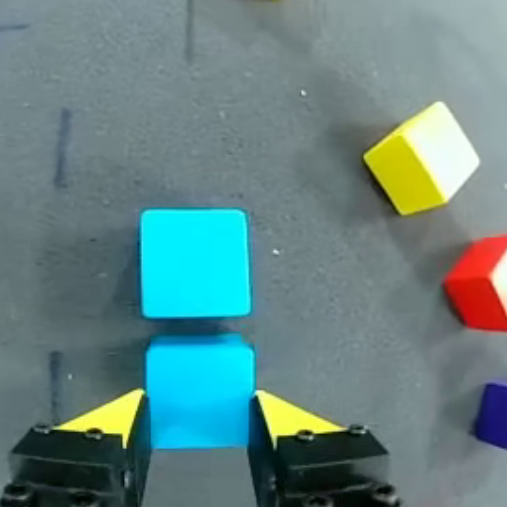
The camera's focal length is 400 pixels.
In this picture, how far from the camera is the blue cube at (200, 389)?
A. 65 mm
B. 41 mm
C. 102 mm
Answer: C.
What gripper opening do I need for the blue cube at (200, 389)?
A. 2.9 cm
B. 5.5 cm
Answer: A.
